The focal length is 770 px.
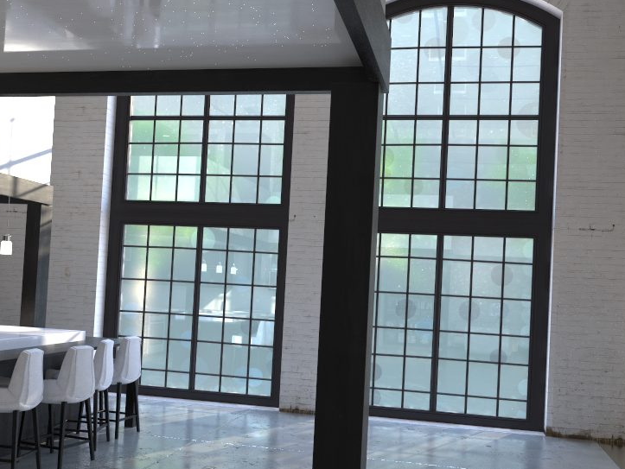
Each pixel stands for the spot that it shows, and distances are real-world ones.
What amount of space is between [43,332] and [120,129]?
151 inches

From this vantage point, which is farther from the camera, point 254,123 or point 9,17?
point 254,123

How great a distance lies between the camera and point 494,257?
29.7ft

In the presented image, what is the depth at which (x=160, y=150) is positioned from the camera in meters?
9.96

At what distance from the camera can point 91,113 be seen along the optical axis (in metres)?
9.85

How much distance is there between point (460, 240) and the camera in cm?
914

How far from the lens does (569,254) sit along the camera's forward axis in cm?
859

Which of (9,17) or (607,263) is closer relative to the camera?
(9,17)

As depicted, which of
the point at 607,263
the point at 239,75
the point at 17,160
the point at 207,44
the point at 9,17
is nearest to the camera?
the point at 9,17

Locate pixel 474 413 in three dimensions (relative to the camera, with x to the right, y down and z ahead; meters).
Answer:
(1.88, 2.09, 8.96)

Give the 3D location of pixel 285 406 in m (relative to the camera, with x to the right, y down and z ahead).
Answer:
(-0.32, 2.05, 9.07)

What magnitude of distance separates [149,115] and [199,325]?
2835mm

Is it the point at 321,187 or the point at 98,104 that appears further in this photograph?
the point at 98,104

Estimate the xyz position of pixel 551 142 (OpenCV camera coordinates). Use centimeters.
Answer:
(274, -105, 897)

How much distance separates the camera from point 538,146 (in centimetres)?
899

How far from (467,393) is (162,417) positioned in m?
3.52

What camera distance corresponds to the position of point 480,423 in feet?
29.1

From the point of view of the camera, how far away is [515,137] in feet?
29.9

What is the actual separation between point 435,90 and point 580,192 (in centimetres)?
208

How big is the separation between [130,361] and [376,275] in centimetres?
337

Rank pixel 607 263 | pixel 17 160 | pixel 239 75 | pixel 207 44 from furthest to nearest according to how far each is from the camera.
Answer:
1. pixel 607 263
2. pixel 17 160
3. pixel 239 75
4. pixel 207 44

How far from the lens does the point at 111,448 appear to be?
657 cm

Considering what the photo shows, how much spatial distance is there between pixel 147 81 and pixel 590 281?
6.85 metres
